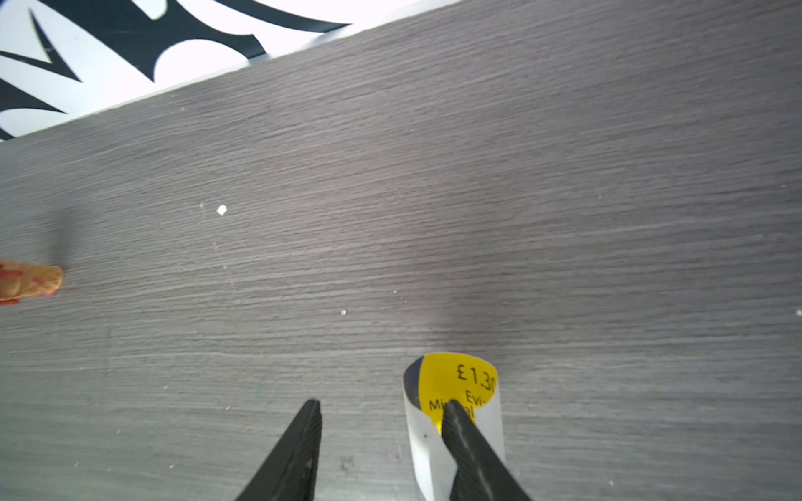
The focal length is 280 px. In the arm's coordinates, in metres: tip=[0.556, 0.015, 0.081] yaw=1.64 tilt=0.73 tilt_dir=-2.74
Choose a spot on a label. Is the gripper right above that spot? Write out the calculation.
Label: pixel (456, 390)
Where the gripper would land: (419, 377)
Offset right in the picture: about 0.023 m
Offset up in the picture: about 0.007 m (measured parallel to the ground, though from here the point appears below the landing spot)
Picture right, in the arm's axes = (cos(yaw), sin(yaw)) = (cos(1.64), sin(1.64)) = (-0.069, 0.998)
Picture up, in the arm's axes = (-sin(yaw), cos(yaw)) = (-0.998, -0.069)
Move = offset right * picture right + offset up * picture up = 0.023 * (-0.069, 0.998) + 0.007 * (-0.998, -0.069) = (-0.009, 0.022) m
Target = tip + move = (0.556, 0.015) + (-0.009, 0.022) = (0.547, 0.037) m
Length of the move = sqrt((-0.009)^2 + 0.022^2) = 0.024 m
Lined up (within 0.02 m)? 0.024 >= 0.02, so no
